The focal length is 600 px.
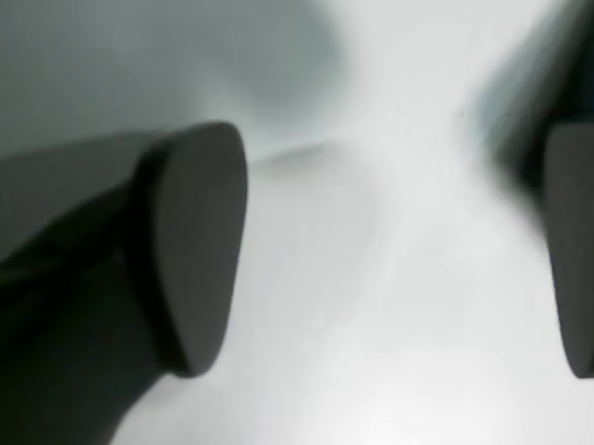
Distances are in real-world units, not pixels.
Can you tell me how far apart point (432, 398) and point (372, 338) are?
0.99 inches

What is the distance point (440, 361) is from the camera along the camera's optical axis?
0.16 meters

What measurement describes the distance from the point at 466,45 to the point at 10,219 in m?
0.12

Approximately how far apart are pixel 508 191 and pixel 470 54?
41 mm

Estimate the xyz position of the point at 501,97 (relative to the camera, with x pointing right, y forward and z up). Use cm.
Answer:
(5.8, 16.0, 3.5)

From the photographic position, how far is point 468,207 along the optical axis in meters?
0.16

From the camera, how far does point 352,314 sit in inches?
5.98

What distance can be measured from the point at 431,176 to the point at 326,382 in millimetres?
59

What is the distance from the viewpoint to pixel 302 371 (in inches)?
5.84

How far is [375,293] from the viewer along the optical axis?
0.15 metres

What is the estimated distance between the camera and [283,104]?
14.0cm

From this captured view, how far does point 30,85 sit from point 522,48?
0.12 m

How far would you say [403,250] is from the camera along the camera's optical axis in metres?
0.15

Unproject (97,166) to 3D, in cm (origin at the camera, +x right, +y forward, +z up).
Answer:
(-3.9, 12.7, 1.2)

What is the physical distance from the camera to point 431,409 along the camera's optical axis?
160mm

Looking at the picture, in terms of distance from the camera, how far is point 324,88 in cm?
14.4

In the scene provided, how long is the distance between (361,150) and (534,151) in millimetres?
55

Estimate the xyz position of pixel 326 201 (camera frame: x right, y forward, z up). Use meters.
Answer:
(0.008, 0.147, 0.005)
